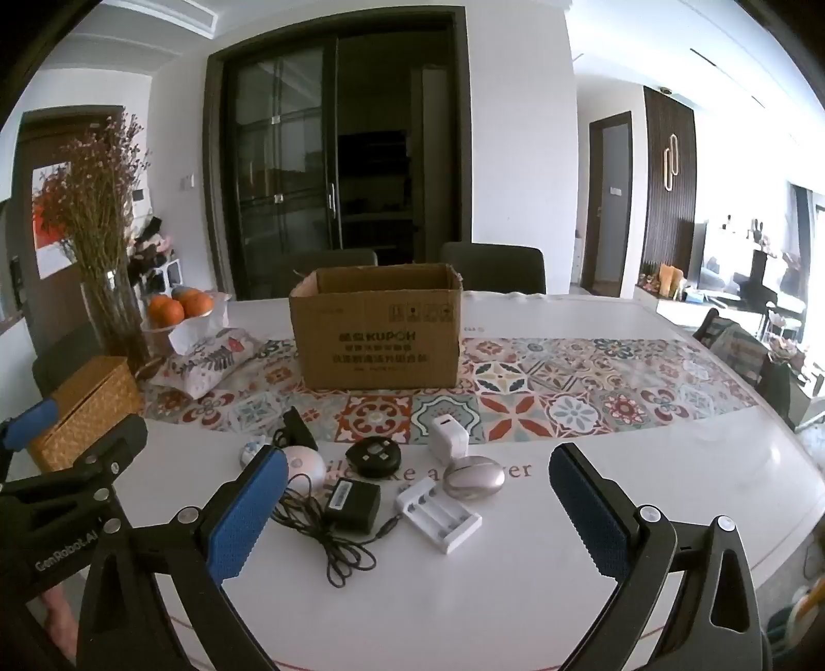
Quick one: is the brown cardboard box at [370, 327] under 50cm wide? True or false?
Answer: true
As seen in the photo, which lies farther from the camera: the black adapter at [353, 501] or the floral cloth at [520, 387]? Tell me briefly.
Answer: The floral cloth, I'd say.
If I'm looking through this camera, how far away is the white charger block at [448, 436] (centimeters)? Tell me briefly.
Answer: Depth: 31.5cm.
